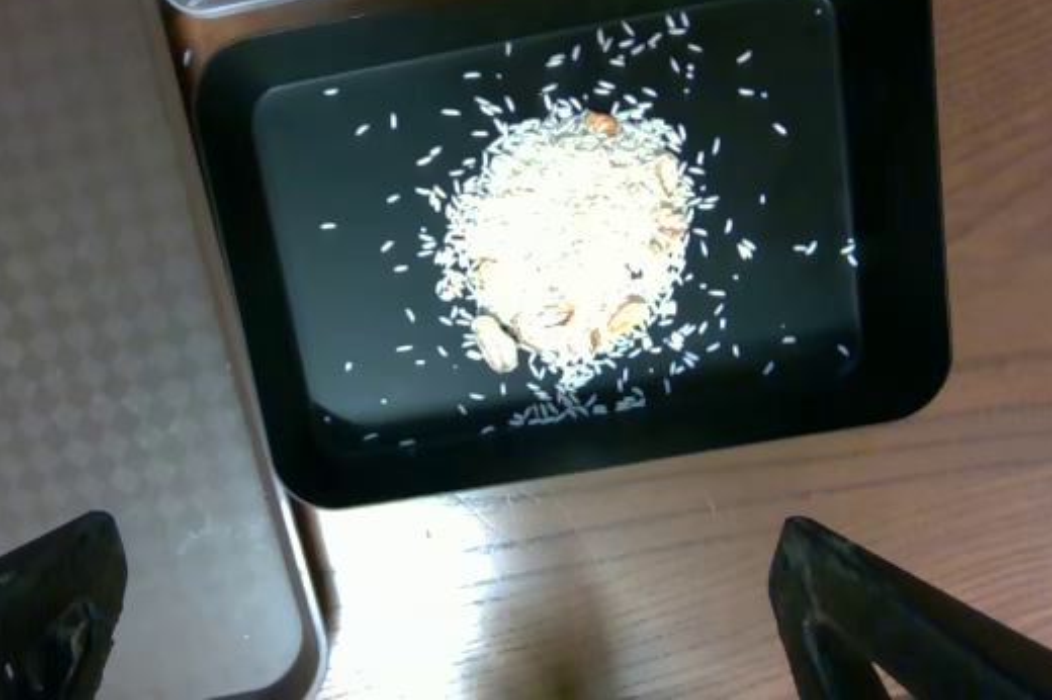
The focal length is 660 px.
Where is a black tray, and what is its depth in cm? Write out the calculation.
Position in the image: (834, 29)
Endpoints: (236, 282), (936, 166)
Apparent size = √((936 - 236)² + (282 - 166)²) = 710 px
Physical size ≈ 27.8 cm
Distance from the camera = focal length × physical size / apparent size = 660 × 27.8 / 710 = 25.8 cm
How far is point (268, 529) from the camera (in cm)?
31.1
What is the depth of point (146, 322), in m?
0.296
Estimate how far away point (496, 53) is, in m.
0.275
